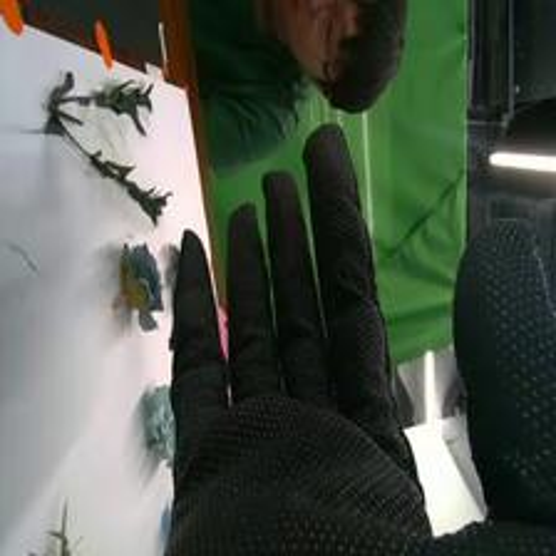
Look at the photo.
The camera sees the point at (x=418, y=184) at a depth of 138.2 cm.
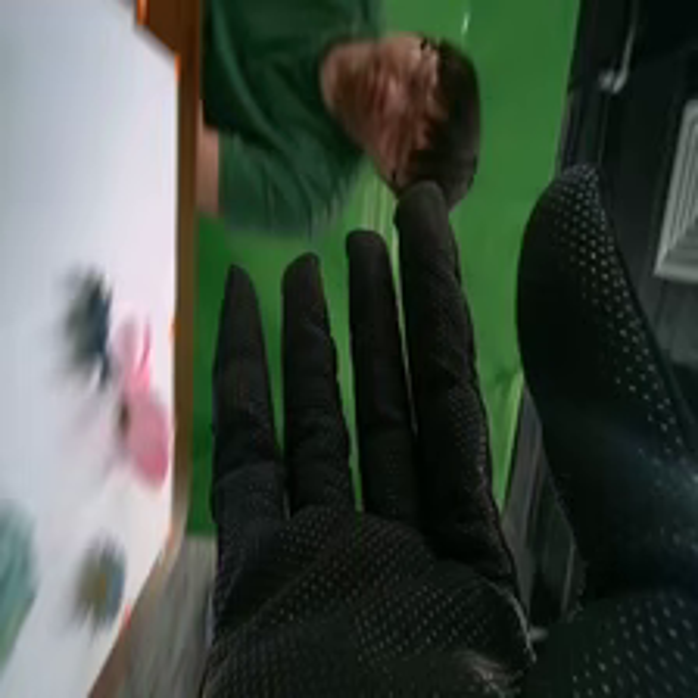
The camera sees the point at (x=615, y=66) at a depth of 222.7 cm.
